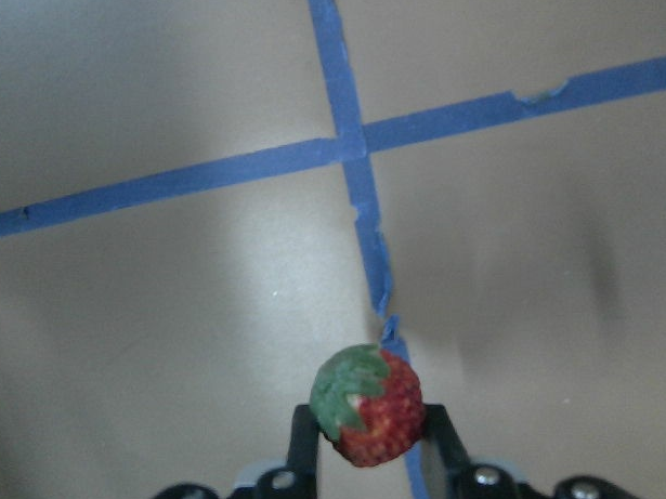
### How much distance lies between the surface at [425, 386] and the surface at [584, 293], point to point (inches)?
2.5

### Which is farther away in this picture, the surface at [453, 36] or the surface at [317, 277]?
surface at [317, 277]

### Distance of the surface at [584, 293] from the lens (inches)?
6.6

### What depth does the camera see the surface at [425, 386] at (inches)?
7.3

